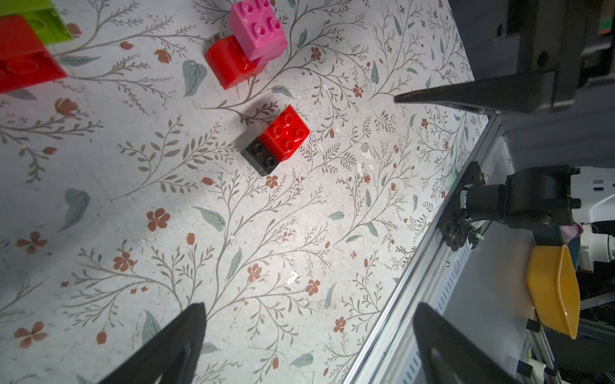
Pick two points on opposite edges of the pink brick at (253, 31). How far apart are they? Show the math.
True size ≈ 3.6 cm
Endpoints: (237, 40), (277, 19)
Apparent size = √((277 - 237)² + (40 - 19)²) = 45 px
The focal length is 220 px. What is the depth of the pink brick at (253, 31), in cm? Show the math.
Distance from the camera = focal length × true size / apparent size = 220 × 3.6 / 45 = 17.6 cm
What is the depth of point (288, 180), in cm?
24.0
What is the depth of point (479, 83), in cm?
15.0
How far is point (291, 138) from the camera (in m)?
0.202
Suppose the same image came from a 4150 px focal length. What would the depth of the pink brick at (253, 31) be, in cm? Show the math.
Distance from the camera = focal length × true size / apparent size = 4150 × 3.6 / 45 = 332.0 cm
